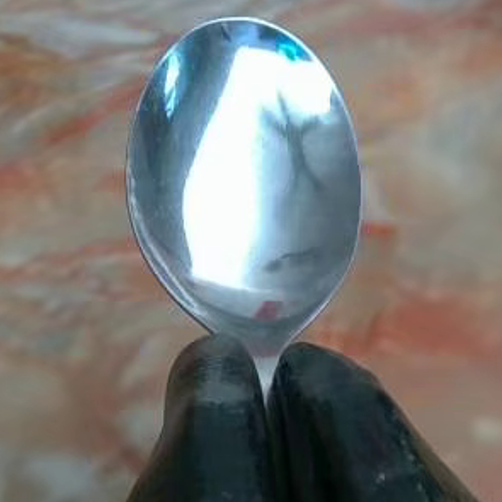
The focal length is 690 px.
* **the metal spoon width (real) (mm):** 48
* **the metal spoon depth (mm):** 118
